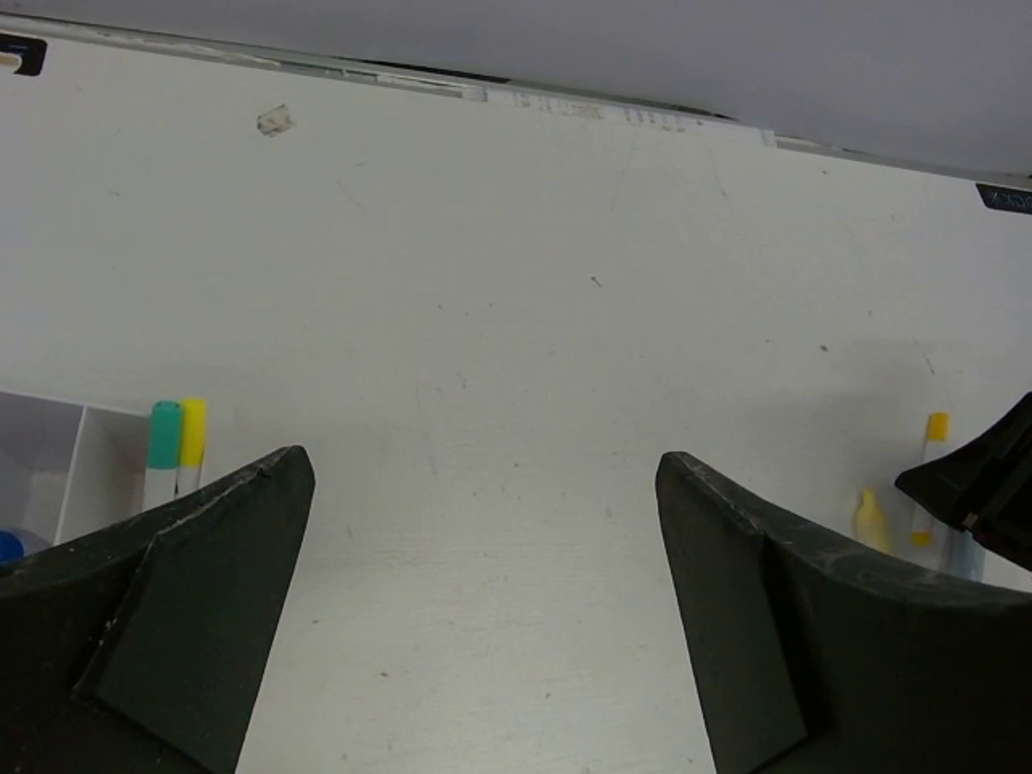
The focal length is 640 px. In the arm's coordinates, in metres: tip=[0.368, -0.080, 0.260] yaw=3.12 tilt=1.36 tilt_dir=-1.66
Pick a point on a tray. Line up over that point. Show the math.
Tray: pixel (42, 460)
Where the gripper would land: (373, 604)
Error right in the image ≈ -0.176 m
Error up in the image ≈ 0.059 m
Image right, in the arm's axes = (cos(yaw), sin(yaw)) = (cos(3.12), sin(3.12)) = (-1.000, 0.022)
Image up, in the arm's axes = (-sin(yaw), cos(yaw)) = (-0.022, -1.000)
Move = error right × image right + error up × image up = -0.176 × (-1.000, 0.022) + 0.059 × (-0.022, -1.000) = (0.175, -0.063) m
Target = tip + move = (0.368, -0.080) + (0.175, -0.063) = (0.543, -0.143) m
Distance to move = √(0.175² + (-0.063)²) = 0.186 m
Lined up already (within 0.02 m)? 0.186 ≥ 0.02, so no
